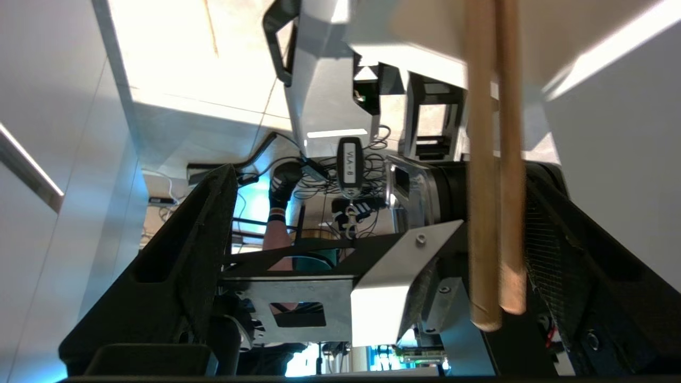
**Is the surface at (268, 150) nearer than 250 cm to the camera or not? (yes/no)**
yes

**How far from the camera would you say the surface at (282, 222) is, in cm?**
~150.2 cm

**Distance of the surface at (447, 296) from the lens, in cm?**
~32.6 cm

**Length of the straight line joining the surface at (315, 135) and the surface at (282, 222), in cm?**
~83.2 cm

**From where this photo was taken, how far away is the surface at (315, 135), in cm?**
~72.9 cm

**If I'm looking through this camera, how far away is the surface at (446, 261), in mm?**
~308 mm

